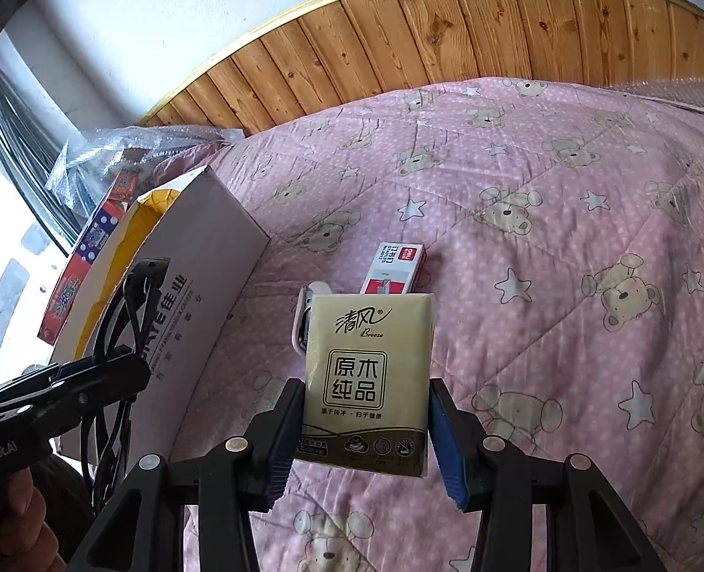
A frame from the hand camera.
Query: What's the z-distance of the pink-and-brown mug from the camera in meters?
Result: No pink-and-brown mug in view, so I can't say.
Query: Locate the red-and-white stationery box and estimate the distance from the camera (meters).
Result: (397, 268), 0.228 metres
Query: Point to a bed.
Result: (538, 179)
